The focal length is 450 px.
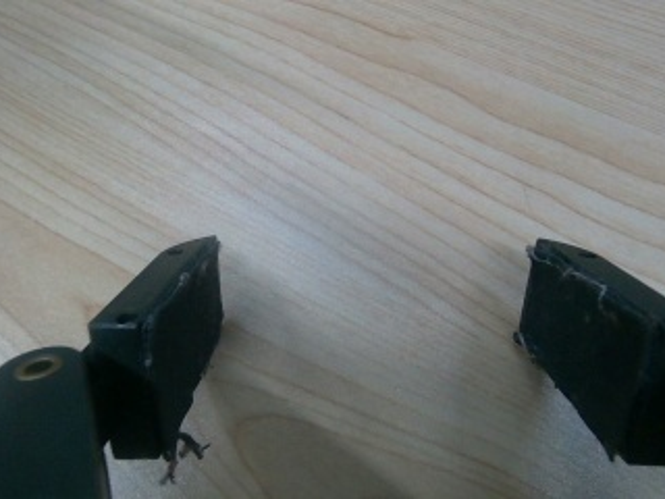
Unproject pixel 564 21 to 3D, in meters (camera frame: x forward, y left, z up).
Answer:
(0.158, -0.081, 0.080)

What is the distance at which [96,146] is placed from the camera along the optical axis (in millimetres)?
130

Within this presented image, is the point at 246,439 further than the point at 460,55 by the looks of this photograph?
No

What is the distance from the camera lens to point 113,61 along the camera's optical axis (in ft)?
0.48

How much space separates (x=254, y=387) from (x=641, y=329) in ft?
0.24

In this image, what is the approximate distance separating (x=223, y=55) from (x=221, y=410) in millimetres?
113

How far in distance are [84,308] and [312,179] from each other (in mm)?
66

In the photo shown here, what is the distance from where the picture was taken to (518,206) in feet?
0.40

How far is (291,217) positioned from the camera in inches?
4.69

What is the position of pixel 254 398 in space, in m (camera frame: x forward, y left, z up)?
(0.097, 0.017, -0.032)

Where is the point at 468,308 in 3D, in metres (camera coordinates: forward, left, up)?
(0.107, -0.032, -0.014)

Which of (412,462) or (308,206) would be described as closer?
(412,462)

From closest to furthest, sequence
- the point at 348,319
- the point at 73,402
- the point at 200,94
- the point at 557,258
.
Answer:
the point at 73,402
the point at 557,258
the point at 348,319
the point at 200,94

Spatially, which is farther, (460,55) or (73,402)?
(460,55)

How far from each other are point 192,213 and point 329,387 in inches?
2.28

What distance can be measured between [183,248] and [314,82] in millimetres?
81

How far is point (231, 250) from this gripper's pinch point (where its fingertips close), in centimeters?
3.4

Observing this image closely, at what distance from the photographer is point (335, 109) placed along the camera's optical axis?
0.14m

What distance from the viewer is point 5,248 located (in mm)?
114

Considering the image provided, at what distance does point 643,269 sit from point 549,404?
4.5cm

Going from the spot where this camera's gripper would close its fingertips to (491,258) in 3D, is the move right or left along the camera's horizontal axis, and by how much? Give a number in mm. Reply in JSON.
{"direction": "right", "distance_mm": 32}

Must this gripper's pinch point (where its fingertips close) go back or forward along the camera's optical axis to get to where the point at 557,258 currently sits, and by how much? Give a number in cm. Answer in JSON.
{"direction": "back", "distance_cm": 3.0}

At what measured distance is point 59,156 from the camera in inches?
5.06

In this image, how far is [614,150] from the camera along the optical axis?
13.1cm

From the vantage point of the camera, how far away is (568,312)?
7.7cm

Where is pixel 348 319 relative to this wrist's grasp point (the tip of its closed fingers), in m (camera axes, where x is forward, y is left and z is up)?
(-0.007, 0.004, -0.010)

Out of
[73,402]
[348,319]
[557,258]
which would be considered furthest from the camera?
[348,319]
